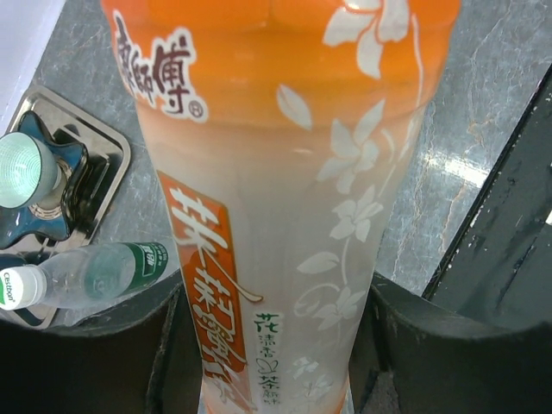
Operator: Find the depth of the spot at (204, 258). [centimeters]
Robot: 7.5
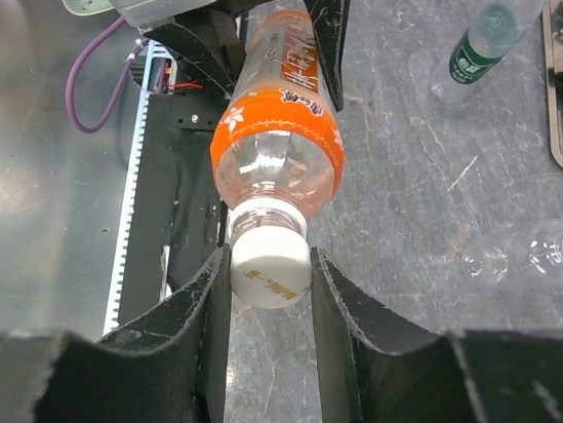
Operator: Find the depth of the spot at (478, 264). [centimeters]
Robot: 51.3
